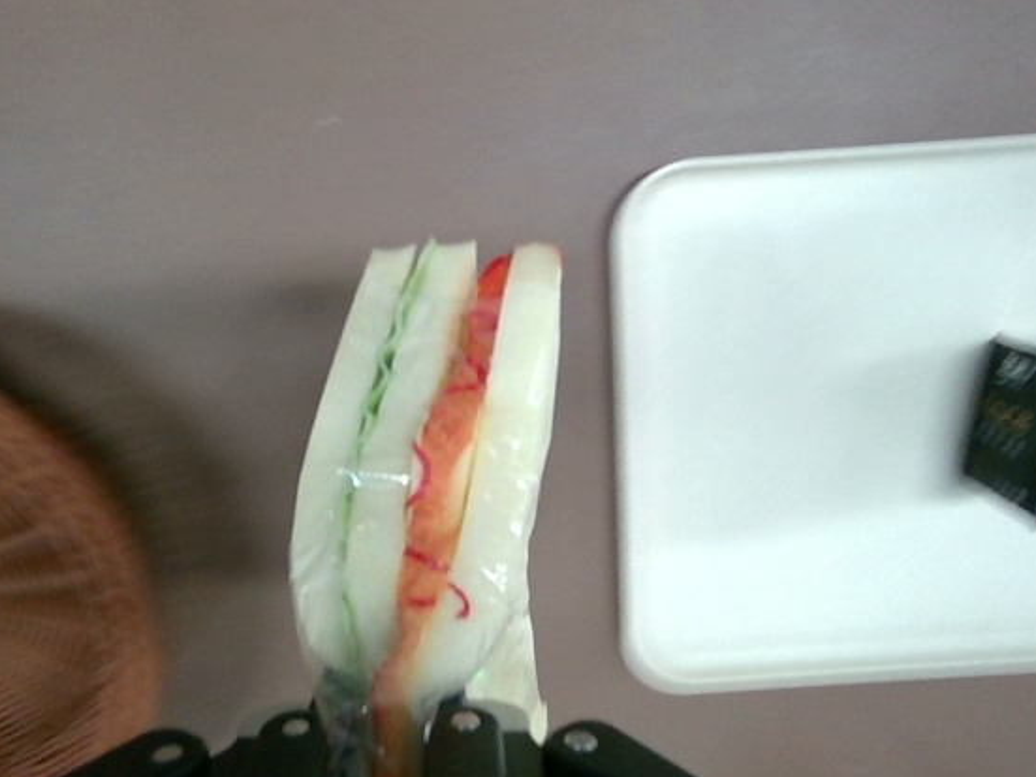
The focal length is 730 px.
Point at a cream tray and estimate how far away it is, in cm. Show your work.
Location: (794, 488)
Opposite edges: (851, 148), (863, 681)
Size in pixels = √((863 − 851)² + (681 − 148)²) = 533 px
True size ≈ 27.5 cm
Distance = focal length × true size / size in pixels = 730 × 27.5 / 533 = 37.7 cm
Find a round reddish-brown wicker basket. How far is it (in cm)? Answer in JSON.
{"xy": [6, 582], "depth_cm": 36.3}
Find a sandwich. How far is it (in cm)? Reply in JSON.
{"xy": [435, 467], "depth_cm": 14.5}
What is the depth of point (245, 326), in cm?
34.8
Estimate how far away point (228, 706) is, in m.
0.396
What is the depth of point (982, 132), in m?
0.326
